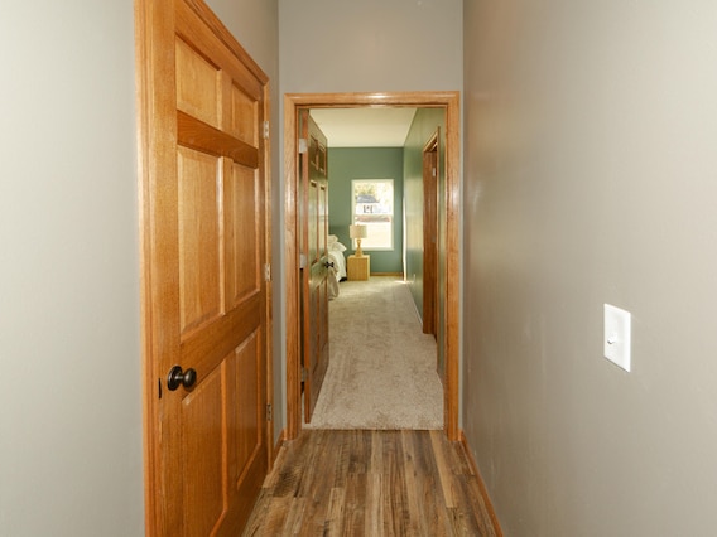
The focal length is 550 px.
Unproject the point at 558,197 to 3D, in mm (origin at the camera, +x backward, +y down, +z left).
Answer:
(-1502, -194, -545)

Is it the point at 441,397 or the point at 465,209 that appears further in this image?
the point at 441,397

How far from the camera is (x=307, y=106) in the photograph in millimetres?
3221

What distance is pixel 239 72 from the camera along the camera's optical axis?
224 cm

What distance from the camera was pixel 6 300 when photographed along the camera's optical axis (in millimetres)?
875

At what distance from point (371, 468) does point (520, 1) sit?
2265 mm

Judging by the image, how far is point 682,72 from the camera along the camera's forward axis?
2.90 feet

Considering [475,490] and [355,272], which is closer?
[475,490]

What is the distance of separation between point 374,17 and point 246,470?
2.51 meters

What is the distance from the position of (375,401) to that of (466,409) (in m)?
0.94

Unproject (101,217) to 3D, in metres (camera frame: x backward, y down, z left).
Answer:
(-1.17, -0.11, 0.55)

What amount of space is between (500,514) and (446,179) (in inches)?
72.0

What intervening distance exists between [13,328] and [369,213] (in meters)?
10.6

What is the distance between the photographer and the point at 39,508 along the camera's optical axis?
0.96m

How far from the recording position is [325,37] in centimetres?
316

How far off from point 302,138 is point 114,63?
2100mm

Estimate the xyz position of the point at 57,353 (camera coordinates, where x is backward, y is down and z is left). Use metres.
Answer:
(-1.02, 0.16, 0.56)

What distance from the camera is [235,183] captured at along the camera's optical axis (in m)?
2.18

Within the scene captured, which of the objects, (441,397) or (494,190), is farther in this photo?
(441,397)

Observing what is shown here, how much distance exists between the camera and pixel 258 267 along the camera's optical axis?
260 centimetres

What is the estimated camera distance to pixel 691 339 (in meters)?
0.87

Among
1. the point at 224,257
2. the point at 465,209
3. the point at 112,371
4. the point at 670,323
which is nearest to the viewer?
the point at 670,323

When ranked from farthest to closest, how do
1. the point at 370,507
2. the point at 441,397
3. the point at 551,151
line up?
the point at 441,397, the point at 370,507, the point at 551,151
